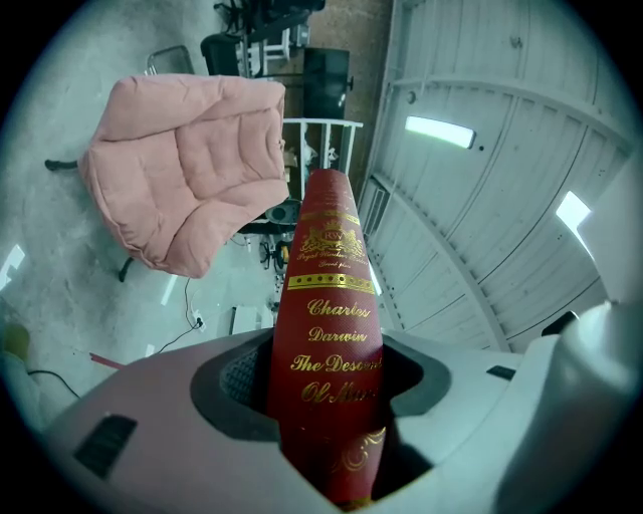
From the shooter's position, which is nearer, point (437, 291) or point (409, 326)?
point (437, 291)

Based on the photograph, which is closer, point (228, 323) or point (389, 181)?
point (228, 323)

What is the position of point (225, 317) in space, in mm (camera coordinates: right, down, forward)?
(-1081, 681, 1435)

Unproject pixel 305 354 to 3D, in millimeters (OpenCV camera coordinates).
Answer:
(-9, 52, 71)

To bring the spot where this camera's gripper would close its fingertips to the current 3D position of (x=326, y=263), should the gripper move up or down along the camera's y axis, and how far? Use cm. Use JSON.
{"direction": "up", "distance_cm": 4.9}

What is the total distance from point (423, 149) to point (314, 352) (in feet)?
9.592

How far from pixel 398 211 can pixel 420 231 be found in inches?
27.68

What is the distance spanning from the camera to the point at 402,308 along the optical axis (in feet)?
9.193

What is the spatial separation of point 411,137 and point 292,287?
10.489ft

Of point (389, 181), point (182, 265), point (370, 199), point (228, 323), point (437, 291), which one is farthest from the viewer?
point (370, 199)

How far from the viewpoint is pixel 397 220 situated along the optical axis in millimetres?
2812

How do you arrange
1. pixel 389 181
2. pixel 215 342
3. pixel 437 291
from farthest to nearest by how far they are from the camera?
pixel 389 181 → pixel 437 291 → pixel 215 342

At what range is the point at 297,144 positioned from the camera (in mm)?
2287

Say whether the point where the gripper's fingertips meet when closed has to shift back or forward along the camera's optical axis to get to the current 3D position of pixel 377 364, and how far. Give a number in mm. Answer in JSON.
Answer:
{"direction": "back", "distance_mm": 36}

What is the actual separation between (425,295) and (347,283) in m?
2.734

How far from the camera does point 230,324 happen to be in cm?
152.2

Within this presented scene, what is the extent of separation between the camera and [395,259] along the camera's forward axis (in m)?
3.007

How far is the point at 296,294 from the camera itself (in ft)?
0.303

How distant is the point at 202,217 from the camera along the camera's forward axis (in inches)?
19.38

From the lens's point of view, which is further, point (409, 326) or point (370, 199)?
point (370, 199)

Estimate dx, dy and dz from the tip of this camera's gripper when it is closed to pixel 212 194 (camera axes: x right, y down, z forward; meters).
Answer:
(-0.535, -0.348, 0.486)

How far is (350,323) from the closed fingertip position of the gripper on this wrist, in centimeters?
3.4

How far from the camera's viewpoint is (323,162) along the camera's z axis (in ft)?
8.437

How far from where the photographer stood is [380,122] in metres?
2.320

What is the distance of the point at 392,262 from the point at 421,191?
1588mm

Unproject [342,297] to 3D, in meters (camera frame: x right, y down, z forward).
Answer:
(0.011, 0.025, 0.088)

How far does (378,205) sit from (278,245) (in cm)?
239.7
